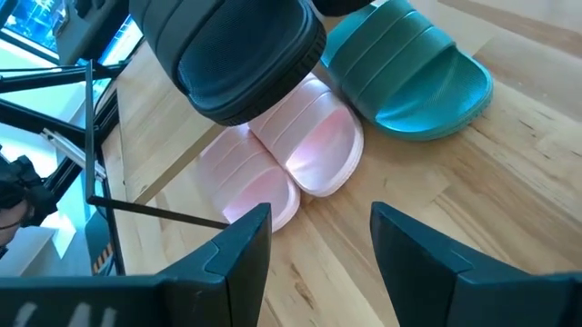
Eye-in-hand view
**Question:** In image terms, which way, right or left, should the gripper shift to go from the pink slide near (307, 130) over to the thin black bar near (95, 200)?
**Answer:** left

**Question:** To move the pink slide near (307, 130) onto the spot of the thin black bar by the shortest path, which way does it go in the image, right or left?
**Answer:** left

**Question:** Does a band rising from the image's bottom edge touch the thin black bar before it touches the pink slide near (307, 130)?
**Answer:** yes

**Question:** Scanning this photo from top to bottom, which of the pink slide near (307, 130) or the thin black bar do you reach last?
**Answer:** the thin black bar

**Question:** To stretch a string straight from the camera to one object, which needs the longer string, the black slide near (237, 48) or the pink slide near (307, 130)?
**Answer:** the pink slide

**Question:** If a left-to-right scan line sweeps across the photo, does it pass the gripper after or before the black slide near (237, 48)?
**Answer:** after

